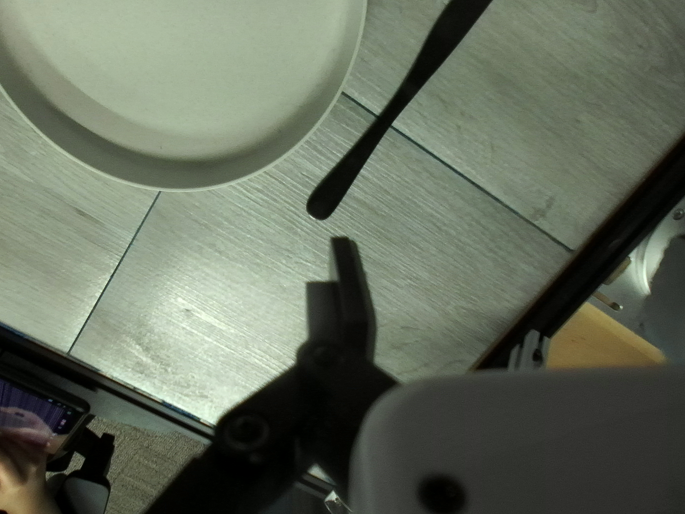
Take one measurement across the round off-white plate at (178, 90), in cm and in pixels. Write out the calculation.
Physical span ≈ 22.2 cm
Edges: (6, 95), (337, 95)
Span in the image = 337 - 6 = 331 px
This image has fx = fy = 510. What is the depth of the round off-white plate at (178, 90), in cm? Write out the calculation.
Distance = focal length × physical span / span in the image = 510 × 22.2 / 331 = 34.2 cm
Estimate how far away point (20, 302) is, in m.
0.429
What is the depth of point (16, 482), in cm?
51.7
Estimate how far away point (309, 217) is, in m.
0.404
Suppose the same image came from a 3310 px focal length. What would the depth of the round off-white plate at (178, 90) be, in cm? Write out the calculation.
Distance = focal length × physical span / span in the image = 3310 × 22.2 / 331 = 222.0 cm
